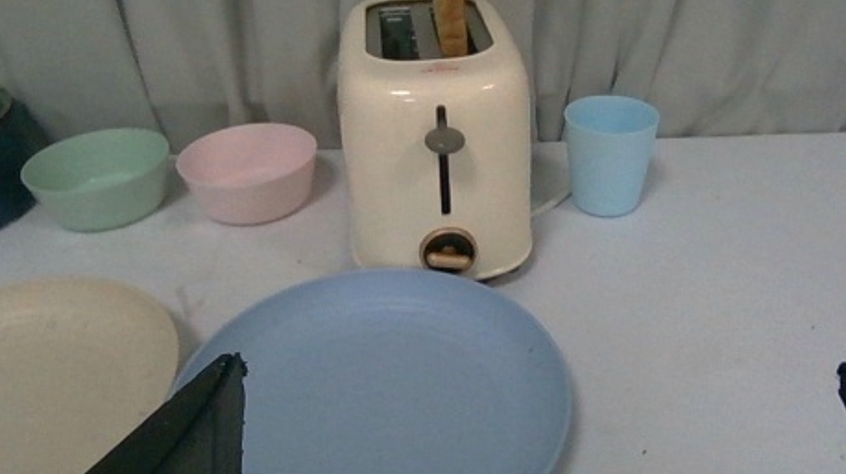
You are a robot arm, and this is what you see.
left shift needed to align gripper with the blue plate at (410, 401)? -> Yes.
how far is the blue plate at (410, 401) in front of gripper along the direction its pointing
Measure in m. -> 0.244 m.
